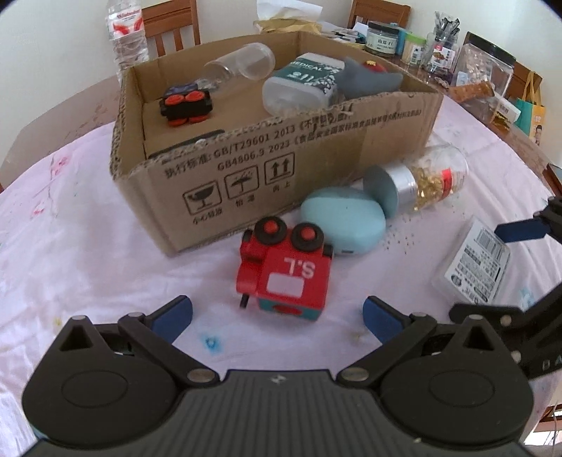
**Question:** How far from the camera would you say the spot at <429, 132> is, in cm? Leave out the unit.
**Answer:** 19.4

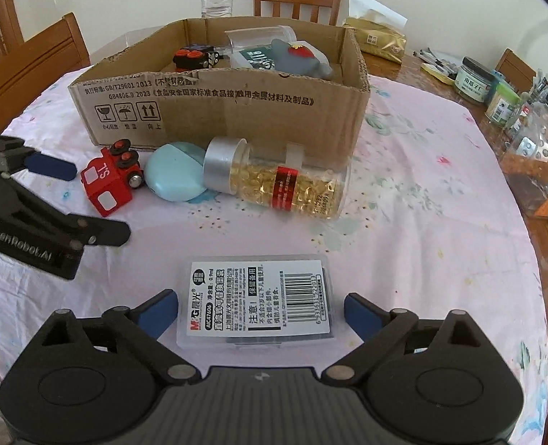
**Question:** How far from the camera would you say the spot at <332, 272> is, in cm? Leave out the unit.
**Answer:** 16.4

